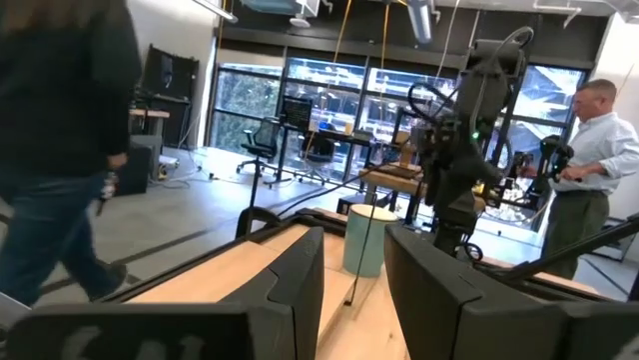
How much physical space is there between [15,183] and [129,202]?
2.048 metres

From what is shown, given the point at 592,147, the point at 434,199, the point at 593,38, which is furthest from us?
the point at 593,38

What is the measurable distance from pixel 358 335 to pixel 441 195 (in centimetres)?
25.5

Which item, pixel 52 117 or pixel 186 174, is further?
pixel 186 174

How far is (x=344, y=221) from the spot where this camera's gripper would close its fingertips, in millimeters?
776

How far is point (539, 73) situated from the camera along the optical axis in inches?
155.19

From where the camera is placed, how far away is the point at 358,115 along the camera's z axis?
4573 mm

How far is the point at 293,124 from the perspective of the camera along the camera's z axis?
4.179 metres

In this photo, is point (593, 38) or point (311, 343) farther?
point (593, 38)

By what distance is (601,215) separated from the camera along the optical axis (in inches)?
74.65

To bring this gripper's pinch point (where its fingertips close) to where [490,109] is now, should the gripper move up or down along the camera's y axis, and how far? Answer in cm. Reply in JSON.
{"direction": "up", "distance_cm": 12.1}

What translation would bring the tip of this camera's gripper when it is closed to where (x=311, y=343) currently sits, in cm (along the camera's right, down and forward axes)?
(-1.3, 1.9, -3.4)

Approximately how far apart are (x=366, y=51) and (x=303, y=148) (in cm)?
166.6

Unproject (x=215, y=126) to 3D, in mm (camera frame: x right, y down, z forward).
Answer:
(-1744, -917, 5232)

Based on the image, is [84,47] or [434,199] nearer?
[434,199]

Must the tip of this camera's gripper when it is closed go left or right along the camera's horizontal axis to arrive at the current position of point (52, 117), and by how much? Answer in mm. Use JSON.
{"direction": "left", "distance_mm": 816}

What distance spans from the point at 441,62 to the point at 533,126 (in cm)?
139.8

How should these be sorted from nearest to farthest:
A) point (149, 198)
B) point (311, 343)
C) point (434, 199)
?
point (311, 343)
point (434, 199)
point (149, 198)

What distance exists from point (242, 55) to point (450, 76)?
3.142 m

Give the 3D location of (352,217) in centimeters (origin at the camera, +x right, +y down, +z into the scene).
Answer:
(5.5, 6.3, 59.4)

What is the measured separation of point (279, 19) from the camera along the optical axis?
4.899 meters

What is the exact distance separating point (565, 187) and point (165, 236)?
8.876 feet

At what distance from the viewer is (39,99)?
933mm

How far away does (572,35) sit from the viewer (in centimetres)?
382.9

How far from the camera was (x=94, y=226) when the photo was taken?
7.473ft

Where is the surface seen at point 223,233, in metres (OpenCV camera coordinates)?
(-0.808, 0.408, 2.622)

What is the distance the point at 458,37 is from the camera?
164.31 inches
